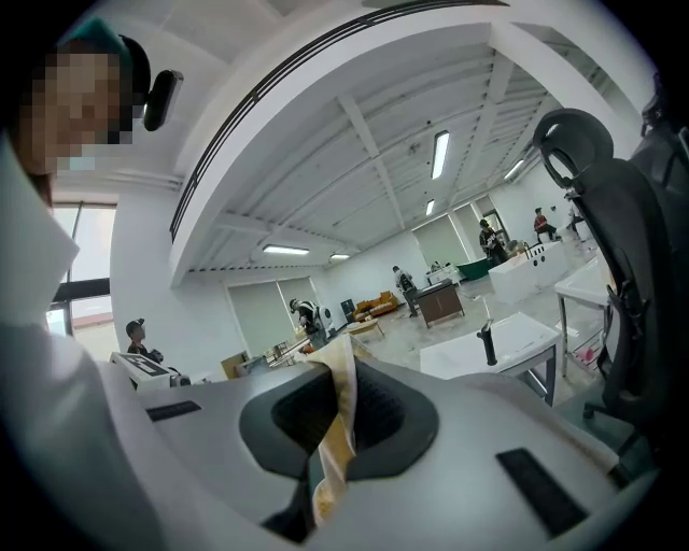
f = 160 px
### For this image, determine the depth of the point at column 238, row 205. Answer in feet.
5.8

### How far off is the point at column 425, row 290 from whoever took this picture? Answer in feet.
9.8

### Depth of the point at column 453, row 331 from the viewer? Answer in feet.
7.6

